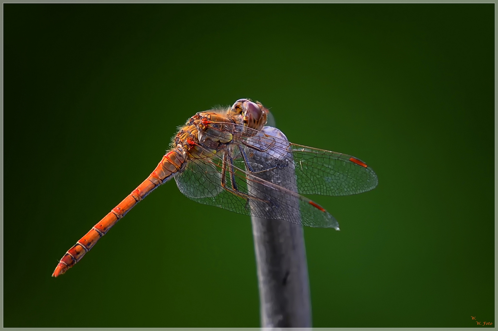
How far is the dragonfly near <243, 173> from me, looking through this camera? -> I'd estimate 3.1in.
